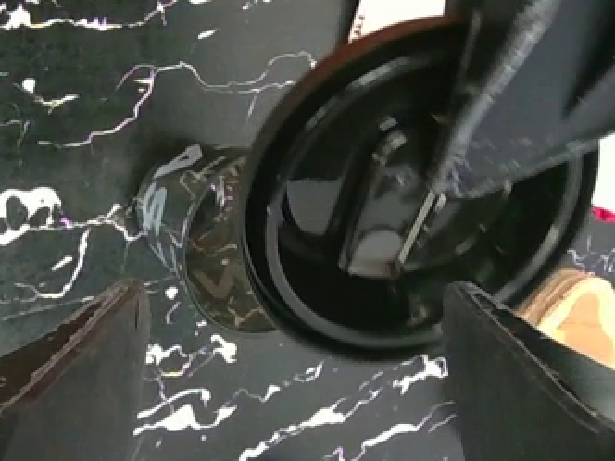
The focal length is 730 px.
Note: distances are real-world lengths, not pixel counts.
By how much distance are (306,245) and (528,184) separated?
0.189ft

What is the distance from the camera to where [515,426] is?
9.6 centimetres

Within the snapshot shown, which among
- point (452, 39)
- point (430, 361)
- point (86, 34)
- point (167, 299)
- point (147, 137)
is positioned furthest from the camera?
point (430, 361)

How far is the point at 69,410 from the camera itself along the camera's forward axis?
3.78 inches

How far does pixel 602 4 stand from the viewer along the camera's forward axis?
125 millimetres

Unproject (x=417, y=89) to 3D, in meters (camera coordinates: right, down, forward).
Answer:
(0.024, -0.030, 0.155)

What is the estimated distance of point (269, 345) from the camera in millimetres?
456

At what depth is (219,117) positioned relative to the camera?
397 mm

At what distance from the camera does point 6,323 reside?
362 mm

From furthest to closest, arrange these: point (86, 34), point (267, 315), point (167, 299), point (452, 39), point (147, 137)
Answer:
point (167, 299)
point (147, 137)
point (86, 34)
point (267, 315)
point (452, 39)

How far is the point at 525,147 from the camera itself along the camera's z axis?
0.517ft

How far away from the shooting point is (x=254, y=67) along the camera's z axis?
1.316ft

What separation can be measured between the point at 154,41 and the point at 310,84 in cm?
24.4

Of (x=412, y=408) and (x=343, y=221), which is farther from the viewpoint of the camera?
(x=412, y=408)

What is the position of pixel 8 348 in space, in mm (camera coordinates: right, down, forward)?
(-151, 59, 366)

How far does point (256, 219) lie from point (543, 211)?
0.243ft

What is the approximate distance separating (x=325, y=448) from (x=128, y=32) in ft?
1.003

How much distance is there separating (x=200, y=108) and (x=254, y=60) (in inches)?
1.64

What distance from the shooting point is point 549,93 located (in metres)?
0.143

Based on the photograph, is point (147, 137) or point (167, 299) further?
point (167, 299)

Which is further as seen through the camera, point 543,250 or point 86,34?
point 86,34

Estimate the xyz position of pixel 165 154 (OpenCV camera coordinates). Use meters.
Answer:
(-0.075, -0.041, 0.385)

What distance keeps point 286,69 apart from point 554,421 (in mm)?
352
